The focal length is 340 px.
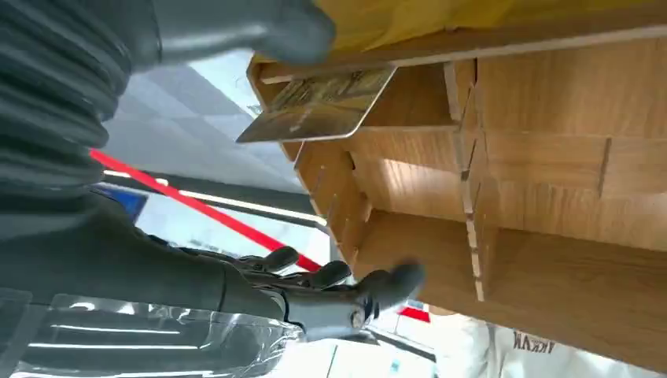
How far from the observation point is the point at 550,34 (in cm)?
9.7

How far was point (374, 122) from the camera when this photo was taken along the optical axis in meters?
0.15

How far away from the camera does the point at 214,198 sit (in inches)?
154.55

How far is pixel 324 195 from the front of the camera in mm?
228

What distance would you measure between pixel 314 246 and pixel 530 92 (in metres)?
3.43

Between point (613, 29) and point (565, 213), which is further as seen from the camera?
point (565, 213)

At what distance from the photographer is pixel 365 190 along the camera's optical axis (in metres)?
0.26

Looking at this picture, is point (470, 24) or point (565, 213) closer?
point (470, 24)

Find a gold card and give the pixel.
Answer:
[318,110]

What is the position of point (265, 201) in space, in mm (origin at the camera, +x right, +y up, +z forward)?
(-757, -108, 3756)

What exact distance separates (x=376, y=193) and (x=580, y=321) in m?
0.14

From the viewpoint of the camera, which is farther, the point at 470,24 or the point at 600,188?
the point at 600,188

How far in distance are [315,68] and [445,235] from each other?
149 millimetres

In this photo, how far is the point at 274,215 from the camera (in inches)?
145.00

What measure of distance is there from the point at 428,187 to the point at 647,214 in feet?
0.36

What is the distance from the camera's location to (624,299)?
175mm

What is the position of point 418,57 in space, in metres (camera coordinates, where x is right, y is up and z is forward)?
(0.029, 0.047, 0.119)

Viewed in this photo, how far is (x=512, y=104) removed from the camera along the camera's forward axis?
0.14 m
